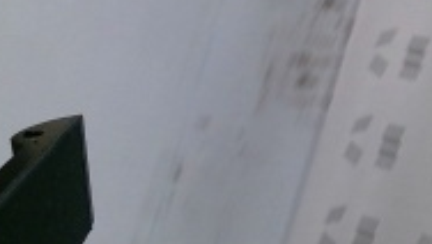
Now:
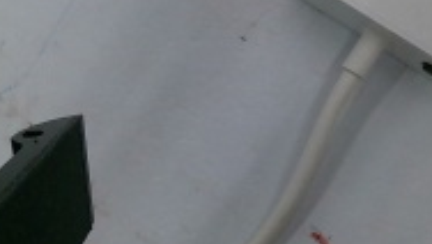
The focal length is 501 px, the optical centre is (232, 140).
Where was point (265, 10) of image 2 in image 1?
out of view
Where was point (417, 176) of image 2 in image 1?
out of view
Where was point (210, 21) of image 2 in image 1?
out of view
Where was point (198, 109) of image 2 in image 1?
out of view
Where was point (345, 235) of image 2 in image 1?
out of view
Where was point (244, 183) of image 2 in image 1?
out of view
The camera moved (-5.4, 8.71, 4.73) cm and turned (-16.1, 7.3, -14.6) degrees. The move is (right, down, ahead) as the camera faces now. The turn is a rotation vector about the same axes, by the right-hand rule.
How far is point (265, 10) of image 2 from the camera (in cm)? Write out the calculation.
Match in image 1: out of view, so can't triangulate
Depth by eye ≈ 21.4 cm
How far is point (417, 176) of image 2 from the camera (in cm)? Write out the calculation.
Match in image 1: out of view, so can't triangulate
Depth by eye ≈ 20.5 cm
